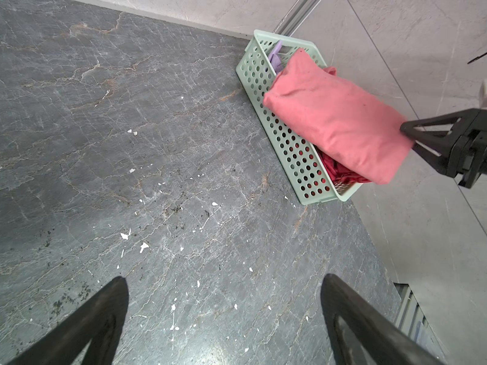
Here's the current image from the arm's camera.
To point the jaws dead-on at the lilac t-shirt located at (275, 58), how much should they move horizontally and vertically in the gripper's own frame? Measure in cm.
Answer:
11 right / 10 up
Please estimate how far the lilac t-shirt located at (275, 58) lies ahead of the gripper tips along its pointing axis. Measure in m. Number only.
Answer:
0.40
